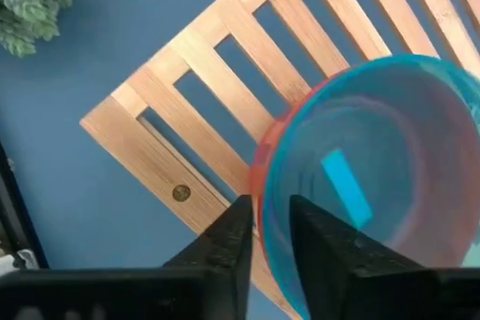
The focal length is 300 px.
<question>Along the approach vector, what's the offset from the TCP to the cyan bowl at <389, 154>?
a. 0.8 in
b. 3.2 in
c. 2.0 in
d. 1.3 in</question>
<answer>c.</answer>
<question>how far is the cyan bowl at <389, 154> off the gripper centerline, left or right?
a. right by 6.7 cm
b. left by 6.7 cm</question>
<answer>a.</answer>
